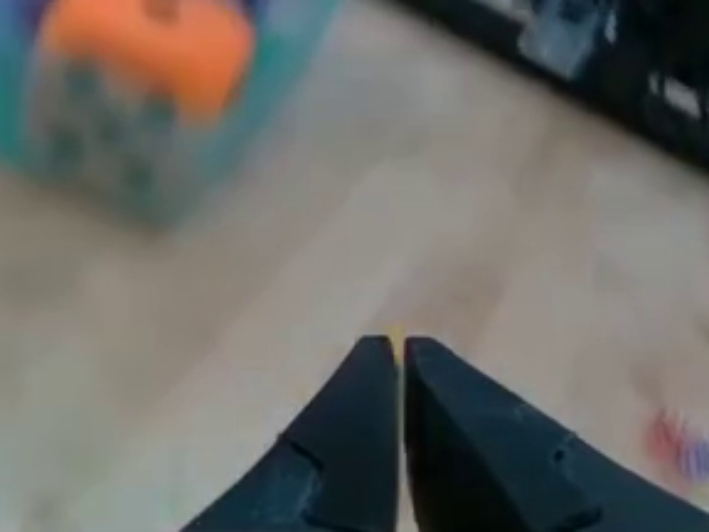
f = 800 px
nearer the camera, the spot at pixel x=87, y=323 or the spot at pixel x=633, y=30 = the spot at pixel x=87, y=323
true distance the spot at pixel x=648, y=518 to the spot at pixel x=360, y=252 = 33.4 cm
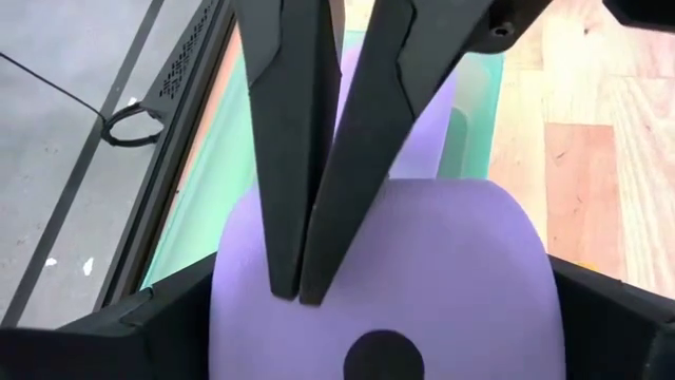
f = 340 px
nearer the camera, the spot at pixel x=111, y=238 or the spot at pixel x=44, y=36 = the spot at pixel x=111, y=238
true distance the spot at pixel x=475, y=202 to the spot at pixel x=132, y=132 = 170.3 cm
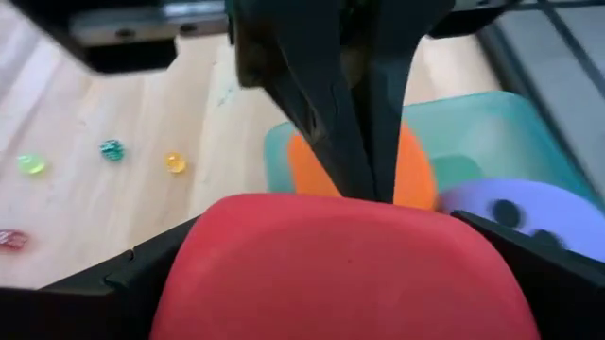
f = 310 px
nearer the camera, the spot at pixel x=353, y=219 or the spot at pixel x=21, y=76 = the spot at pixel x=353, y=219
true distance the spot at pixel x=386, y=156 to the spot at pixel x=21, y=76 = 46.3 cm
